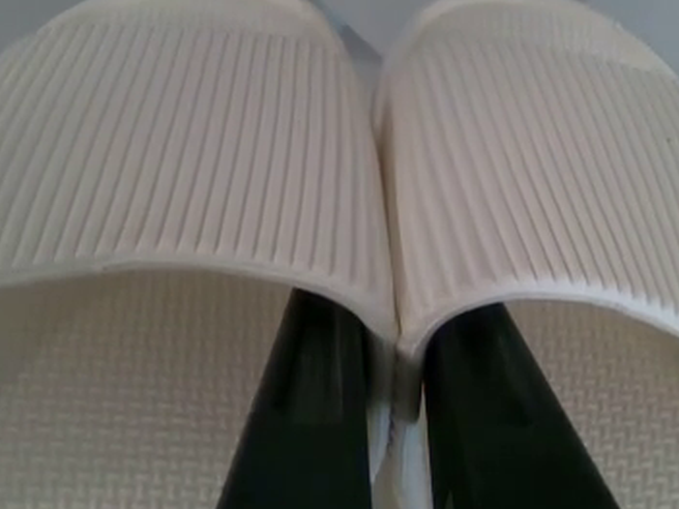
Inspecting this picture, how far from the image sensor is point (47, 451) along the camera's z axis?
0.135 m

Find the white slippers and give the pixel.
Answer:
(153, 148)

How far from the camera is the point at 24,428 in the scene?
0.137 m

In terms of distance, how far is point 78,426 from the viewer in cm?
13.9

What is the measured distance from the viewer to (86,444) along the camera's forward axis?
13.6cm
